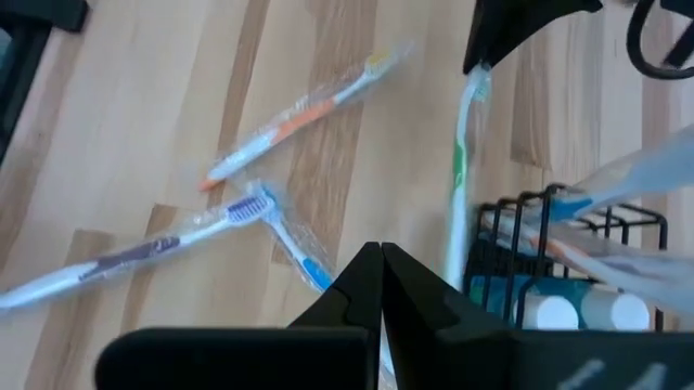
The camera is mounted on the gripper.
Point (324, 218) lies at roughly 26.2 centimetres from the camera.
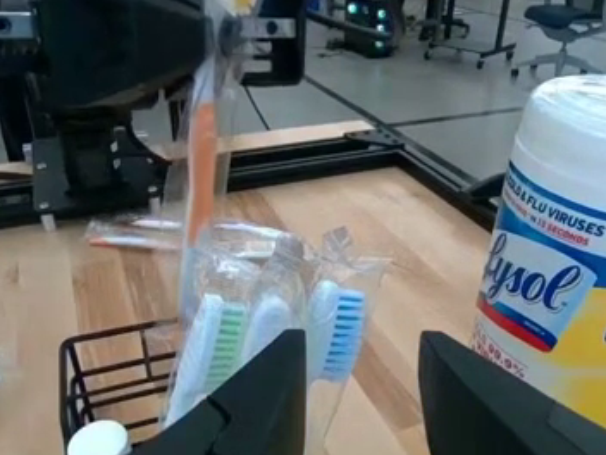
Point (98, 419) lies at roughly 35.5 centimetres from the camera.
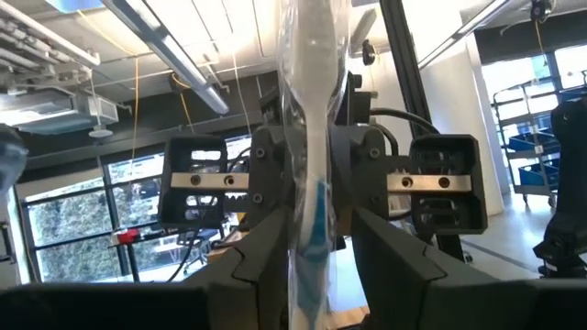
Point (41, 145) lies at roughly 449.3 centimetres from the camera.
